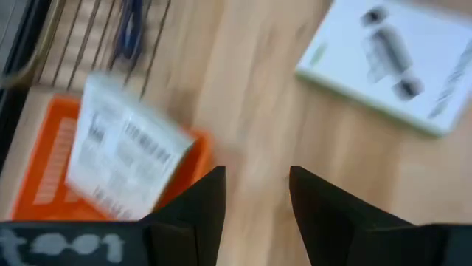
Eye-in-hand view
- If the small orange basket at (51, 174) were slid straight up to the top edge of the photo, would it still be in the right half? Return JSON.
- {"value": "no"}
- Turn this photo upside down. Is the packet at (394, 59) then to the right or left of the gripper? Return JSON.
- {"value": "left"}
